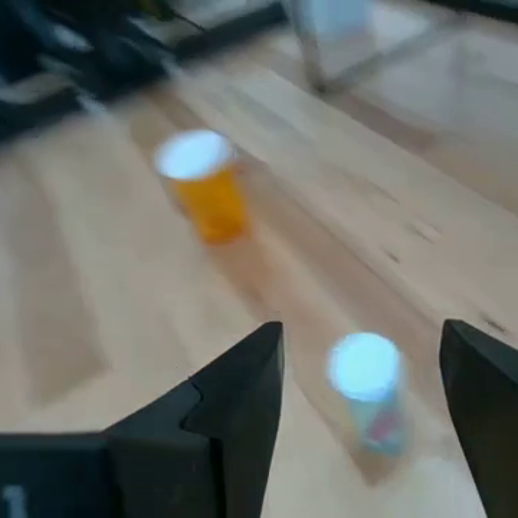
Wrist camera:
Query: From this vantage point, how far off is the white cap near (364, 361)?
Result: The range from the camera to the white cap near (364, 361) is 179mm.
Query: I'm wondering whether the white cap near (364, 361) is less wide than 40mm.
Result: Yes
